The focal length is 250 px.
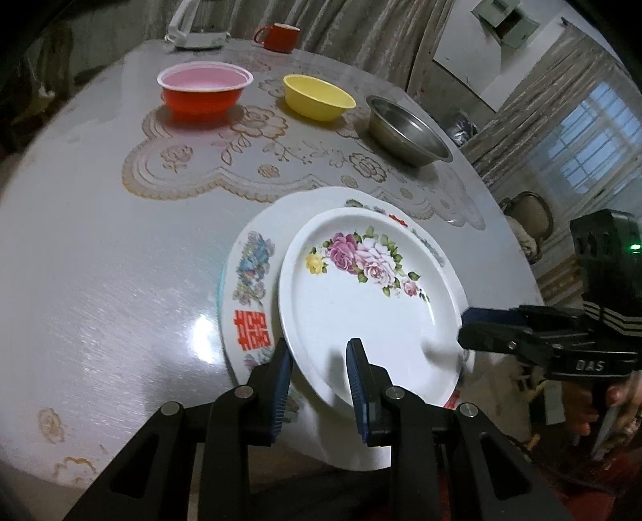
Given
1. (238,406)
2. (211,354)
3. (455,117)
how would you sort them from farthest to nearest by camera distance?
(455,117), (211,354), (238,406)

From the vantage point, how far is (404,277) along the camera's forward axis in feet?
0.612

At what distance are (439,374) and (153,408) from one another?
19.0cm

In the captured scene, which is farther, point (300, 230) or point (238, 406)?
point (300, 230)

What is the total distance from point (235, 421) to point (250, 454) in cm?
9.1

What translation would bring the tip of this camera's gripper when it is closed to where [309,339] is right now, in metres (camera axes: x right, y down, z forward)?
(-0.005, -0.002, 0.003)

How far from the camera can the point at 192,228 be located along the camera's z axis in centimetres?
16.9

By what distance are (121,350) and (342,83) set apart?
66.2cm

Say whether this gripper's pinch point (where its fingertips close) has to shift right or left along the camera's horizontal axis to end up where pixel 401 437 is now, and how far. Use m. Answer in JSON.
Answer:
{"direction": "right", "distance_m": 0.023}

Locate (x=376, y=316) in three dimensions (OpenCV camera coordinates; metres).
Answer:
(0.039, 0.025, 0.163)

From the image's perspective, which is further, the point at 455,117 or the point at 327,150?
the point at 455,117

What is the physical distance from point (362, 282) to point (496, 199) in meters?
2.618

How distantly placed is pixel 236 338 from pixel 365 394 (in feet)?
0.218

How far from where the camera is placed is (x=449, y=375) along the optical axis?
0.149 metres

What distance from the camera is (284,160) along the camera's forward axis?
242 millimetres

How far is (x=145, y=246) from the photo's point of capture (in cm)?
14.7

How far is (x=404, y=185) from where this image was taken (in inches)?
12.58

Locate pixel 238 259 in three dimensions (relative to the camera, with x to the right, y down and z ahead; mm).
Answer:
(-44, -11, 130)

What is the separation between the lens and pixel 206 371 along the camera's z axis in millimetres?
134

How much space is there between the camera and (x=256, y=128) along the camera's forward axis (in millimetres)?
251

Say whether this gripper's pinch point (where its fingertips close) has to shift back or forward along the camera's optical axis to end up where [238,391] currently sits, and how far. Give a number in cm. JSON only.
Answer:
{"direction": "back", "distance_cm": 5.5}

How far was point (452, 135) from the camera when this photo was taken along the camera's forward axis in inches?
81.88

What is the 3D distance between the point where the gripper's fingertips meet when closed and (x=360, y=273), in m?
0.064

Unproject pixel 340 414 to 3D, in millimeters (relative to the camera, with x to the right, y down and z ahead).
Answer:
(11, 66, 109)

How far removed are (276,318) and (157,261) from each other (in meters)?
0.099

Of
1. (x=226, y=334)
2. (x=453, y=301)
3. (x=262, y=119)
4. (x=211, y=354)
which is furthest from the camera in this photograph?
(x=262, y=119)

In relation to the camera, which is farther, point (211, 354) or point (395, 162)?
point (395, 162)
